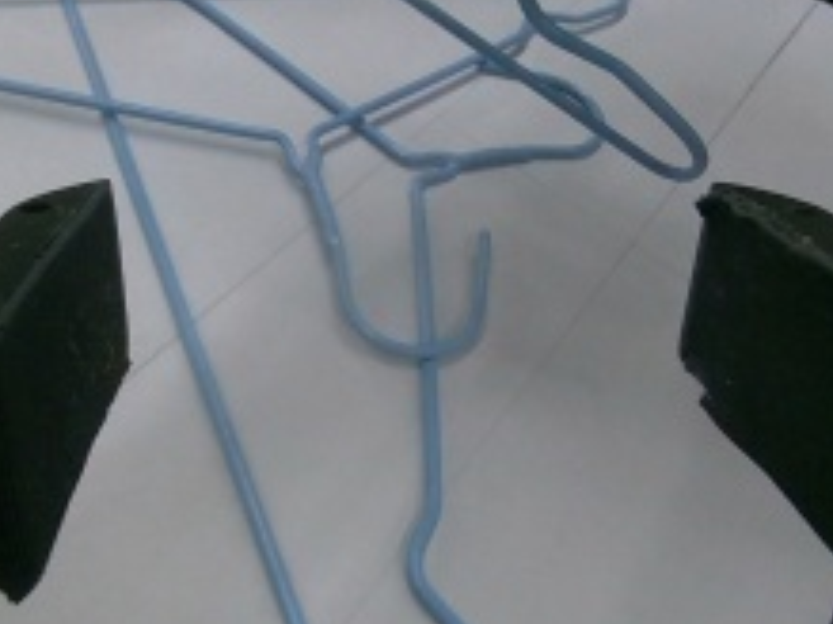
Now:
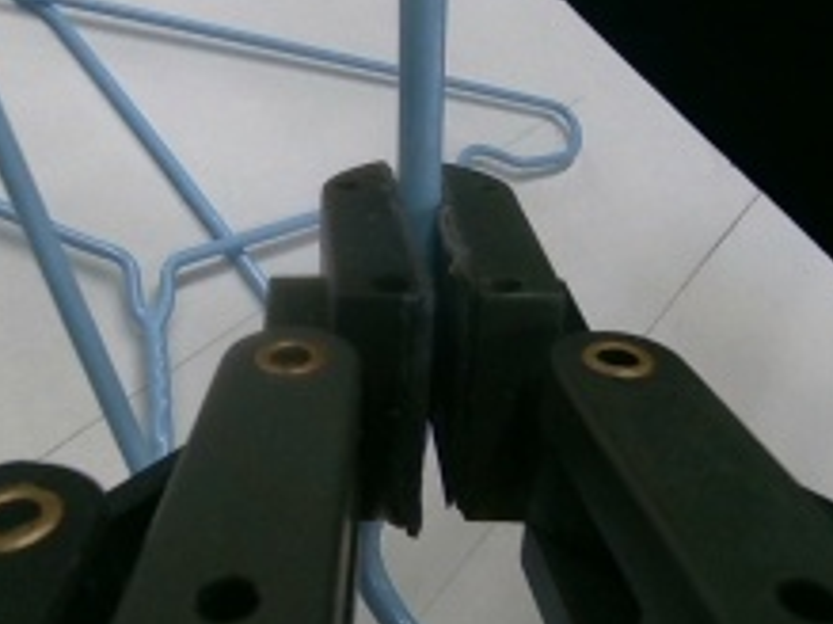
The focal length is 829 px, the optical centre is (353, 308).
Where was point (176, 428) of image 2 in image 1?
[349, 242]
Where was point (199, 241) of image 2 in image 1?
[328, 118]
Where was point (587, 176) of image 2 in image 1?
[641, 20]
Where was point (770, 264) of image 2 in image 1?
out of view
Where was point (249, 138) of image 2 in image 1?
[350, 46]
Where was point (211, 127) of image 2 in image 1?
[319, 44]
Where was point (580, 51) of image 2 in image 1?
out of view
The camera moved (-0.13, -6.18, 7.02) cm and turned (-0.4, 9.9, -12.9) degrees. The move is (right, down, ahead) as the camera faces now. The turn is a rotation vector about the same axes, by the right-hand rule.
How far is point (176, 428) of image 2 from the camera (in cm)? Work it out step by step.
Match in image 1: (349, 242)
Lens distortion: small
With the camera's turn undone = (349, 242) rotated by (0.4, -9.9, 12.9) degrees = (221, 220)
Parallax in y = 220 − 428 = -208 px
Pixels from centre = 220 − 308 = -88 px
Depth = (focal length × move down − pixels from centre × move ahead) ÷ parallax = (829 × (-6.18) − (-88) × 7.02) ÷ (-208) = (-5123.22 − (-617.76)) ÷ (-208) = -4505.46 ÷ (-208) = 21.7 cm
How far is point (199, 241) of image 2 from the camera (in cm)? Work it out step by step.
Match in image 1: (328, 118)
Lens distortion: small
With the camera's turn undone = (328, 118) rotated by (0.4, -9.9, 12.9) degrees = (229, 92)
Parallax in y = 92 − 241 = -149 px
Pixels from centre = 92 − 308 = -216 px
Depth = (focal length × move down − pixels from centre × move ahead) ÷ parallax = (829 × (-6.18) − (-216) × 7.02) ÷ (-149) = (-5123.22 − (-1516.32)) ÷ (-149) = -3606.9 ÷ (-149) = 24.2 cm
